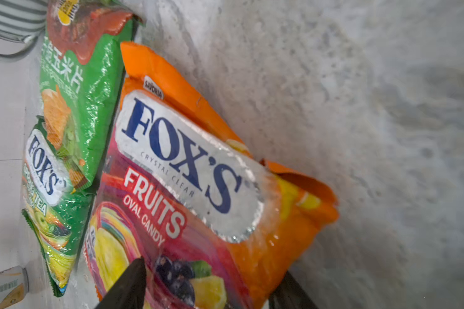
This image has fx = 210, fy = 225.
For the bag at pixel (220, 222), what's the left/right correction for the gripper?
0.7cm right
